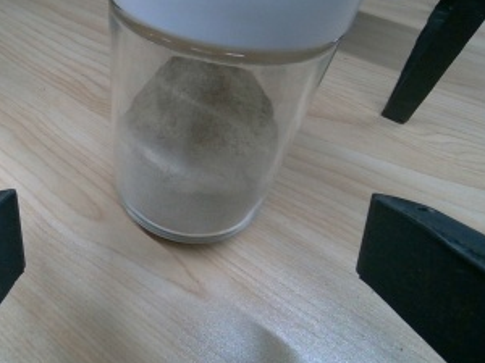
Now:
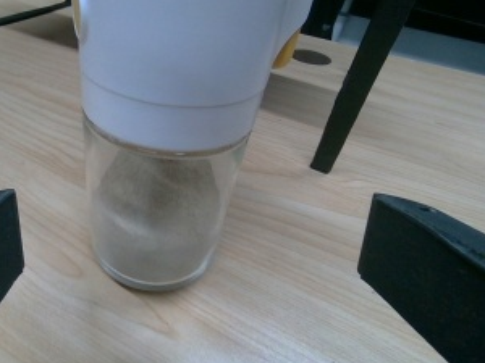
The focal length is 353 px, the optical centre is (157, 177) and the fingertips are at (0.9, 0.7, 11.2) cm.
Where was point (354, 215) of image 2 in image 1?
[434, 174]
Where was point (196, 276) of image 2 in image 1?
[237, 230]
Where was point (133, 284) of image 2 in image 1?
[161, 233]
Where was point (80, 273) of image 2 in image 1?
[100, 215]
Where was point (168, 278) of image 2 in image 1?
[204, 229]
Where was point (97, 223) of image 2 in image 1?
[123, 155]
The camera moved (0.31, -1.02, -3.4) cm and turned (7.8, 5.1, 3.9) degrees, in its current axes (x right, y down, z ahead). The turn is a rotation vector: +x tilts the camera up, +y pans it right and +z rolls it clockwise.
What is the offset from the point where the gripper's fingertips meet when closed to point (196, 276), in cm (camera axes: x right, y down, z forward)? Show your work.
In image 1: (237, 230)
Lens distortion: small
With the camera's turn undone = (237, 230) rotated by (-7.8, -5.1, -3.9) degrees = (211, 274)
Disparity in x = 211 − 196 = 15 px
Pixels from centre = 211 − 157 = 54 px
Depth = (focal length × move right − pixels from centre × move ahead) / disparity = (353 × 0.31 − 54 × (-3.4)) / 15 = (109.43 − (-183.6)) / 15 = 293.03 / 15 = 19.5 cm
Right of the camera = (x − centre x) × depth / focal length = (196 − 157) × 19.5 / 353 = 2.2 cm
Down from the camera = (y − centre y) × depth / focal length = (276 − 177) × 19.5 / 353 = 5.5 cm
Offset = (right, down, depth) − fingertips = (2.2, 5.5, 19.5) − (0.9, 0.7, 11.2) = (1.3, 4.8, 8.3) cm
Would the fingertips close on that exact spot? no
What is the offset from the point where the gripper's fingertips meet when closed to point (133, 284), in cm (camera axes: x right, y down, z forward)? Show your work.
In image 1: (161, 233)
Lens distortion: small
With the camera's turn undone = (161, 233) rotated by (-7.8, -5.1, -3.9) degrees = (135, 285)
Disparity in x = 135 − 133 = 2 px, too small to triangulate
Depth by eye ≈ 18.4 cm
Right of the camera = (x − centre x) × depth / focal length = (133 − 157) × 18.4 / 353 = -1.3 cm
Down from the camera = (y − centre y) × depth / focal length = (284 − 177) × 18.4 / 353 = 5.6 cm
Offset = (right, down, depth) − fingertips = (-1.3, 5.6, 18.4) − (0.9, 0.7, 11.2) = (-2.2, 4.9, 7.2) cm
Would the fingertips close on that exact spot? no
